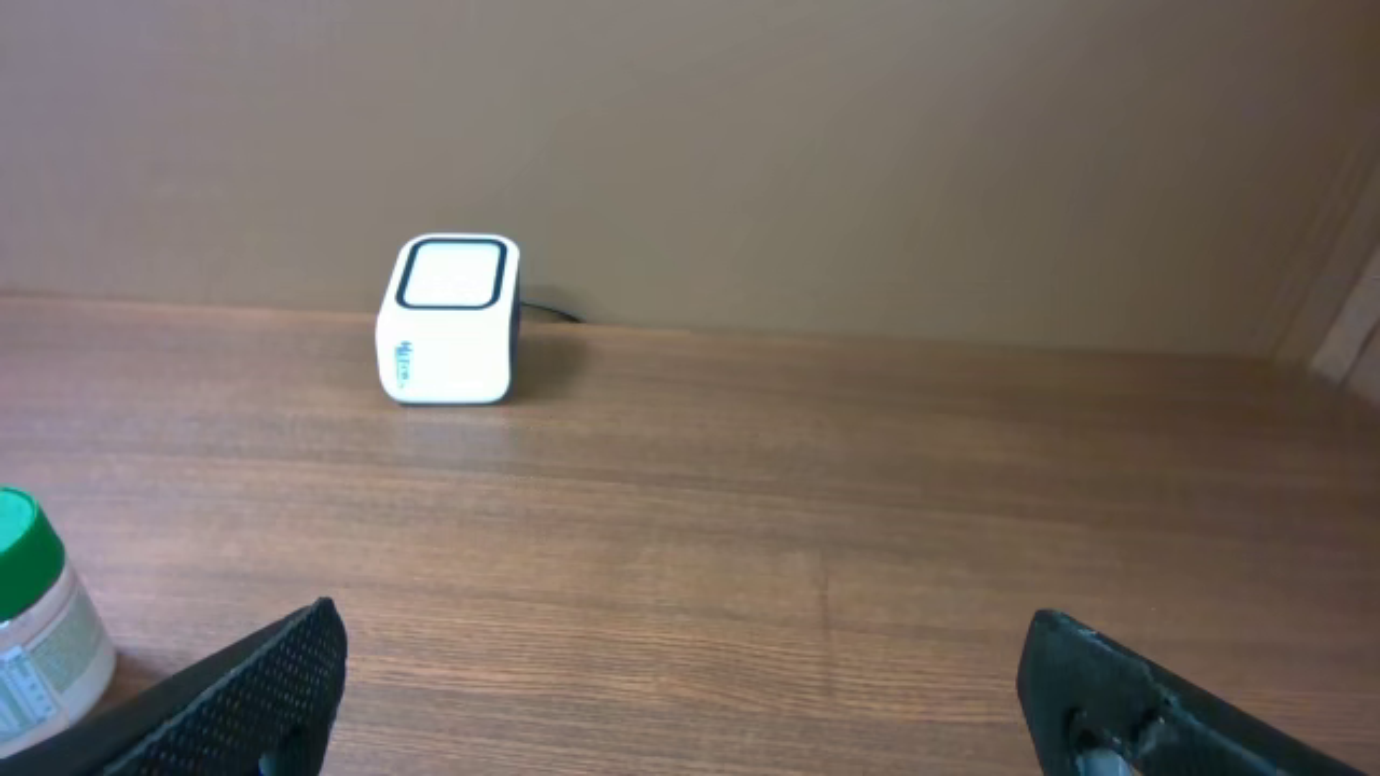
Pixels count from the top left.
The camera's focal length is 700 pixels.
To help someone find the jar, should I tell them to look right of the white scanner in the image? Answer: no
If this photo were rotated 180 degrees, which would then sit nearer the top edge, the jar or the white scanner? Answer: the jar
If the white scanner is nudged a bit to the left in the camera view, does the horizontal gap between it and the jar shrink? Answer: yes
